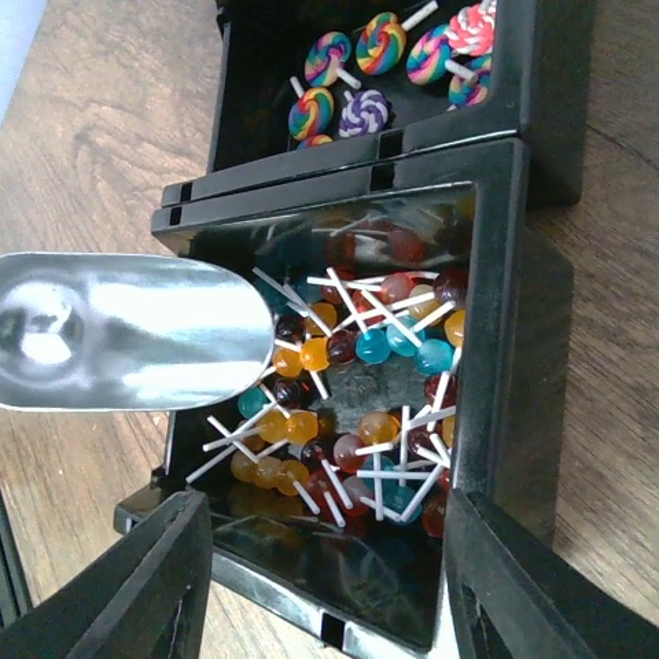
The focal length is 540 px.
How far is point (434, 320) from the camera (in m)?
0.190
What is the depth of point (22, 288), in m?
0.198
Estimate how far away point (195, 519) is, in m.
0.084
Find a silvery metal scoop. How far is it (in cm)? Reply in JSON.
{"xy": [72, 332], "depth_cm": 20.3}
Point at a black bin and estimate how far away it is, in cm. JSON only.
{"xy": [536, 102], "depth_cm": 11.7}
